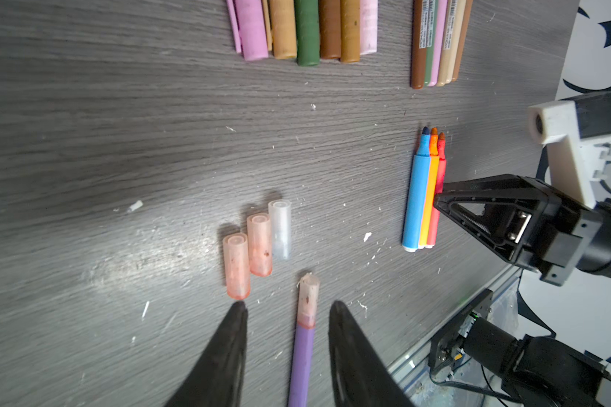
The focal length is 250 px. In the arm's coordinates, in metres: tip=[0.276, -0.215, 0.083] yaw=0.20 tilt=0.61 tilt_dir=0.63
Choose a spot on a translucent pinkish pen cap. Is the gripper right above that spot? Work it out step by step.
Translucent pinkish pen cap: at (308, 282)
Spot straight below the gripper: (225, 247)
Gap right in the picture ≈ 0.065 m
Gap up in the picture ≈ -0.048 m
Picture right, in the arm's axes = (cos(yaw), sin(yaw)) = (cos(0.20), sin(0.20)) = (0.980, 0.199)
Picture up, in the arm's axes = (-sin(yaw), cos(yaw)) = (-0.199, 0.980)
Move = gap right * picture right + gap up * picture up = 0.065 * (0.980, 0.199) + (-0.048) * (-0.199, 0.980) = (0.073, -0.034) m
Goal = tip + move = (0.276, -0.215) + (0.073, -0.034) = (0.349, -0.249) m
Distance to move = sqrt(0.073^2 + (-0.034)^2) = 0.081 m
Lined up (within 0.02 m)? 0.081 >= 0.02, so no
